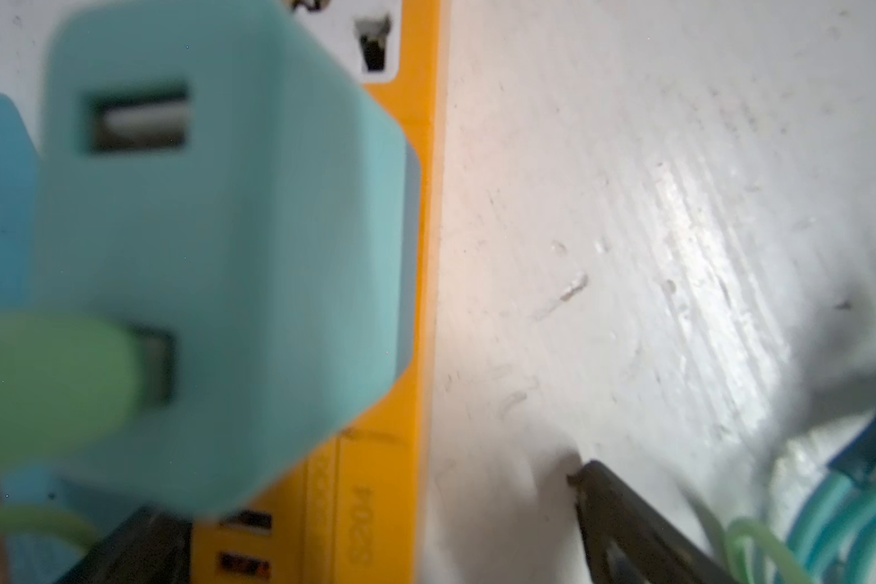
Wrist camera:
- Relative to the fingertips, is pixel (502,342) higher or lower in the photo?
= higher
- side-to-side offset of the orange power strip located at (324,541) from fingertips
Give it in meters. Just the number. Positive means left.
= 0.014
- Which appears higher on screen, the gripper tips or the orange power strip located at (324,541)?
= the gripper tips
